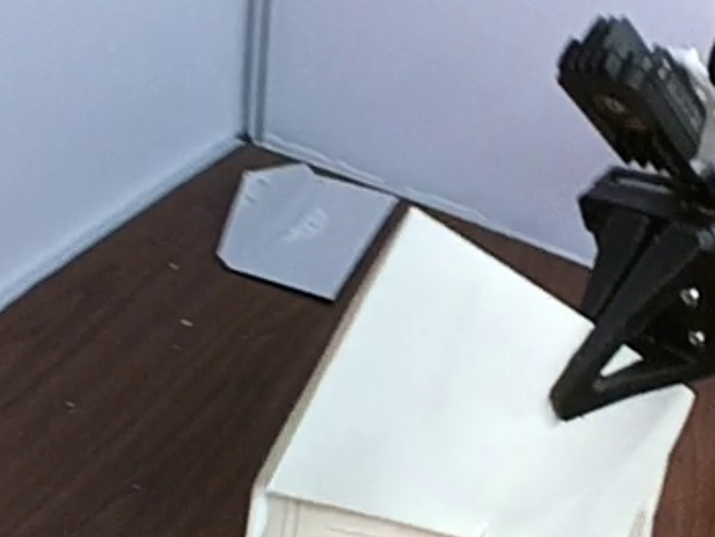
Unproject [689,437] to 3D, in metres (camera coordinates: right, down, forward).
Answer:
(0.303, 0.154, 0.569)

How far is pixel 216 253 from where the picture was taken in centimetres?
70.8

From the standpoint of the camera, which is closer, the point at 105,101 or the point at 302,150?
the point at 105,101

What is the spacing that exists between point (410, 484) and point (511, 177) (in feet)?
2.142

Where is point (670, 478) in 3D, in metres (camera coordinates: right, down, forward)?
(0.267, 0.179, 0.530)

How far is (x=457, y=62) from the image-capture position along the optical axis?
0.778 metres

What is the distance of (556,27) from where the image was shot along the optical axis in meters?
0.702

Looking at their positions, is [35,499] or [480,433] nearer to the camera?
[480,433]

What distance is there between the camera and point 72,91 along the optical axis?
24.85 inches

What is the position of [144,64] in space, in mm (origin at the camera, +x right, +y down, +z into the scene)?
(-236, -225, 718)

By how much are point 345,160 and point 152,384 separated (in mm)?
459

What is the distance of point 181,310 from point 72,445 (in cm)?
17.9

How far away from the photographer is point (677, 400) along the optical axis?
272mm

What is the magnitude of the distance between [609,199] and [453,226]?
1.786 ft

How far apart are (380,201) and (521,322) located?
61.3 cm

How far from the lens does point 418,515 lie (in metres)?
0.214

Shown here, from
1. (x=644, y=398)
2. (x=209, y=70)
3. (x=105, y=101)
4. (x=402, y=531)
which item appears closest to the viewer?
(x=402, y=531)

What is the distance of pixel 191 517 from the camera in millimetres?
461

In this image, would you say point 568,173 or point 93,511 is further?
point 568,173

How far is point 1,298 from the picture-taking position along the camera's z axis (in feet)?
2.009

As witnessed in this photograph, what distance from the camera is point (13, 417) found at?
505mm

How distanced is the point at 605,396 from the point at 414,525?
83mm

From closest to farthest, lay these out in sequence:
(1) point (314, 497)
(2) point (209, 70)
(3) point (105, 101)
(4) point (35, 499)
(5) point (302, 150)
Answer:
1. (1) point (314, 497)
2. (4) point (35, 499)
3. (3) point (105, 101)
4. (2) point (209, 70)
5. (5) point (302, 150)
